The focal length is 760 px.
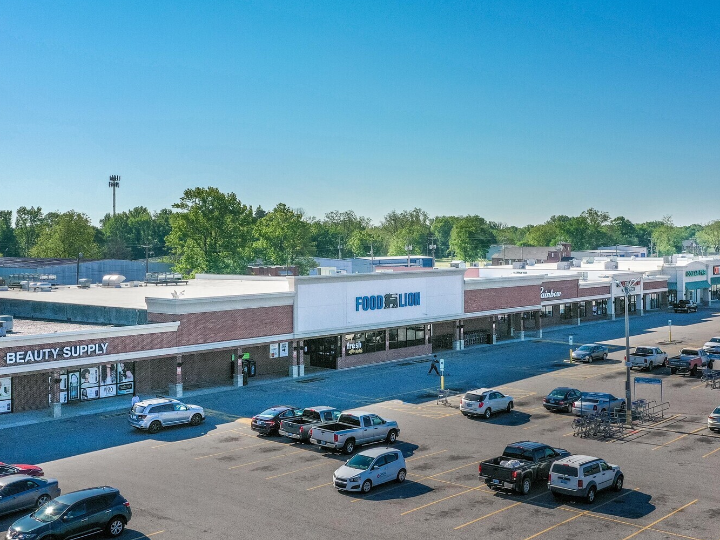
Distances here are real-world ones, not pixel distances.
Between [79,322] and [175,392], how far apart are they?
10832 millimetres

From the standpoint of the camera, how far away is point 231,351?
53.5 meters

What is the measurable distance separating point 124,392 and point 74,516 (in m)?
23.7

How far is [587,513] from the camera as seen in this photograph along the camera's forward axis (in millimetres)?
26314

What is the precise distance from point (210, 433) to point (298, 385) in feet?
44.0

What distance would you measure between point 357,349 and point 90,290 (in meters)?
25.2

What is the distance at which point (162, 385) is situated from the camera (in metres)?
48.4

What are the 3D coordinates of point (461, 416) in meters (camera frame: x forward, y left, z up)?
(42.14, -5.60, -8.07)

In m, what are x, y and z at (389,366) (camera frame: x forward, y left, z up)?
(59.31, -2.30, -7.50)

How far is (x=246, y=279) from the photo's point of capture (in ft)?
254

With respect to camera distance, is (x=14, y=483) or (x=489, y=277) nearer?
(x=14, y=483)

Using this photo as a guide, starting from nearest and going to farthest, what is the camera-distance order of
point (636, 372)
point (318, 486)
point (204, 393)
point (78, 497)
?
point (78, 497)
point (318, 486)
point (204, 393)
point (636, 372)

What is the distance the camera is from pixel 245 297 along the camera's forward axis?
165ft

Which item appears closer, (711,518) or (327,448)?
(711,518)

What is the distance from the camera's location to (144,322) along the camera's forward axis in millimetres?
49141

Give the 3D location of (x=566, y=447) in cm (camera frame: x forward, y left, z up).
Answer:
(3485, -940, -809)

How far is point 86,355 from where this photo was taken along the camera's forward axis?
42479mm

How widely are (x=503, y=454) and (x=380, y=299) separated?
30100mm

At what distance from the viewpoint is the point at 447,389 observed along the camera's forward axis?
50.3 meters

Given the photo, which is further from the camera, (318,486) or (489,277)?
(489,277)

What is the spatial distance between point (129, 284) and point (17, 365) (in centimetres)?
3198

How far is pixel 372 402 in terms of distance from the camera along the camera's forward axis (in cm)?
4602

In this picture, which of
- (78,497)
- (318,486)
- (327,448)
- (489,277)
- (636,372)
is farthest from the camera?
(489,277)
